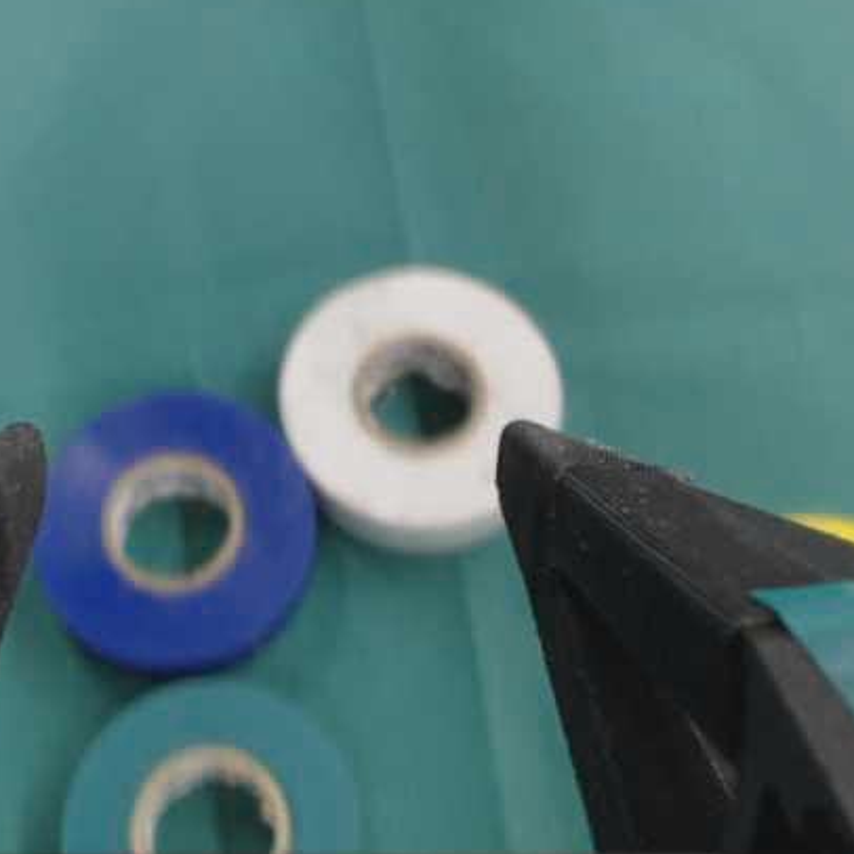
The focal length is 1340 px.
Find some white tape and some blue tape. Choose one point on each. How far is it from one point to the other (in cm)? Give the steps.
White tape: pixel (411, 495), depth ≈ 35.2 cm
Blue tape: pixel (150, 632), depth ≈ 33.9 cm
Gap in the image plane ≈ 7.6 cm
Depth gap = 35.2 − 33.9 = 1.3 cm
Distance = √(gap in the image plane² + depth gap²) = √(7.6² + 1.3²) = 7.7 cm
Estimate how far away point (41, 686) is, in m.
0.352
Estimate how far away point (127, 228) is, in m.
0.416
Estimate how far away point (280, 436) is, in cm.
36.2
